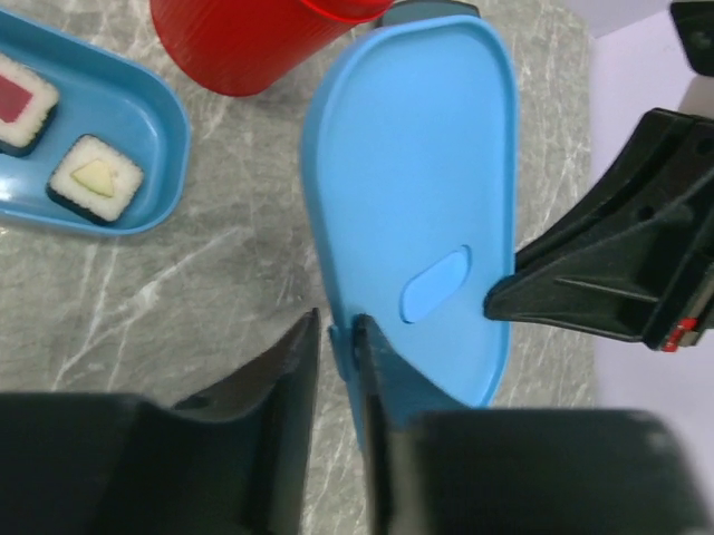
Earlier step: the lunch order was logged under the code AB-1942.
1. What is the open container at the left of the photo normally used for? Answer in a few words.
Holding or carrying food
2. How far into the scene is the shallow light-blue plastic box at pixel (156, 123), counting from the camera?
29.0 cm
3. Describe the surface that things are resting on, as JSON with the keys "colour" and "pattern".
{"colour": "grey", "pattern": "marbled"}
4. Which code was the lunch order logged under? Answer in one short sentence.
The lunch order was logged under AB-1942.
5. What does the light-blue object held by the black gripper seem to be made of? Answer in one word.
Plastic
